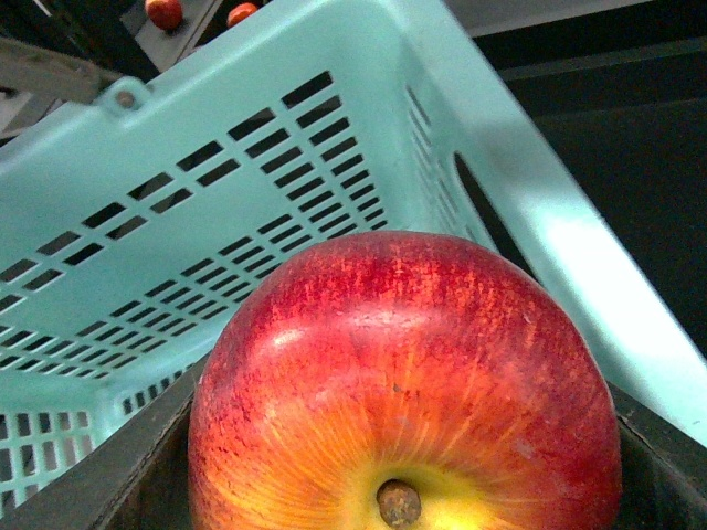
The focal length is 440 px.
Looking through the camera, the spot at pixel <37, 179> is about 19.2 cm away.
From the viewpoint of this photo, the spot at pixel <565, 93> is 57.5 cm away.
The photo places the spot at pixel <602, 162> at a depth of 54.0 cm.
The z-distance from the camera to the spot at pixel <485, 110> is 14.2 cm.
